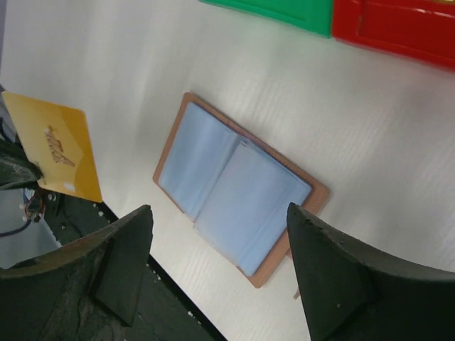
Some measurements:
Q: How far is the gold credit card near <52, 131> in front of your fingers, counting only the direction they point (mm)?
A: 59 millimetres in the pointing direction.
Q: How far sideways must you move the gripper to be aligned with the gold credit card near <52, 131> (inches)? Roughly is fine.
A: About 4 inches to the left, I think.
